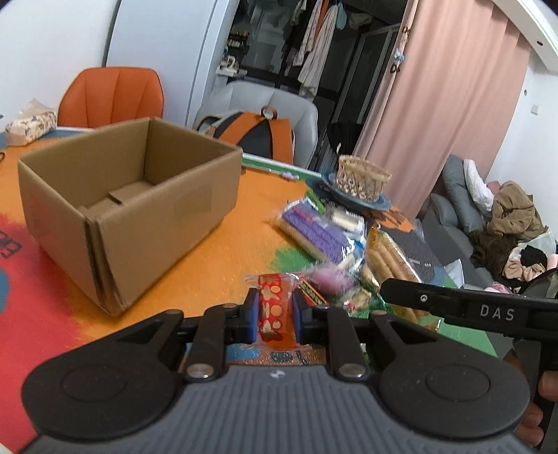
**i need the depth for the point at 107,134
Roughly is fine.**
9 inches from the camera.

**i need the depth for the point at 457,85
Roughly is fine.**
52 inches from the camera.

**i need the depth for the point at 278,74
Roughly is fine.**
109 inches from the camera.

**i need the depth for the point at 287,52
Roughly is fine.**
92 inches from the camera.

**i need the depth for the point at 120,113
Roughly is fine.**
33 inches from the camera.

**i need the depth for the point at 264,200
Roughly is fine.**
16 inches from the camera.

